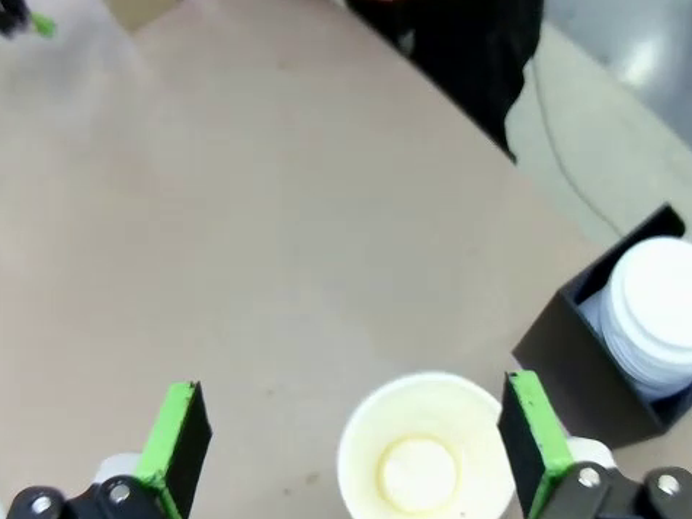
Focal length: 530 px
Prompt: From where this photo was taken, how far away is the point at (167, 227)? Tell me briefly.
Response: The point at (167, 227) has a depth from the camera of 49.9 centimetres.

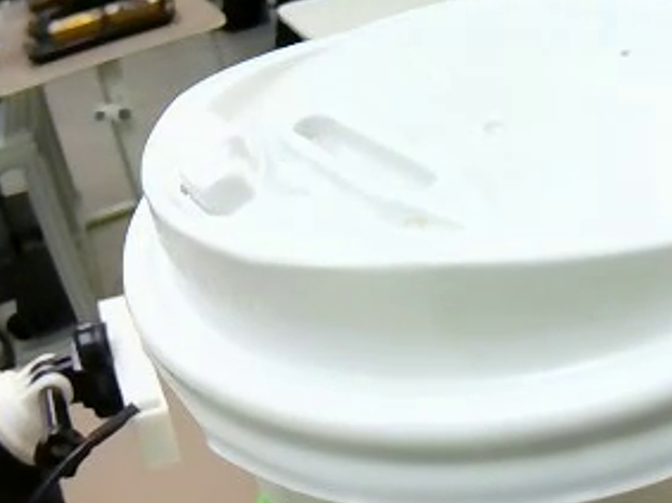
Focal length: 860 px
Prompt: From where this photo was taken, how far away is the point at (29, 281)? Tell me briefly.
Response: The point at (29, 281) has a depth from the camera of 258.2 centimetres.

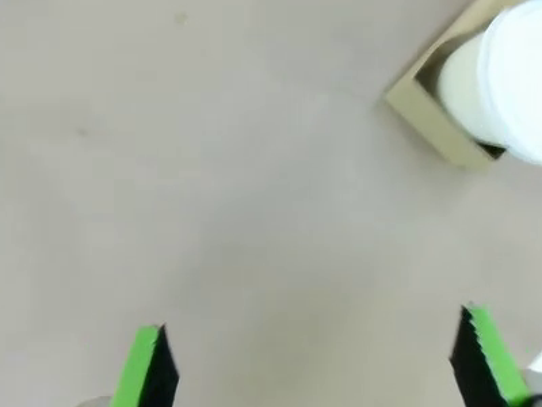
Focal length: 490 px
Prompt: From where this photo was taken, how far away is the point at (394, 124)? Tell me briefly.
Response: The point at (394, 124) has a depth from the camera of 39.4 centimetres.

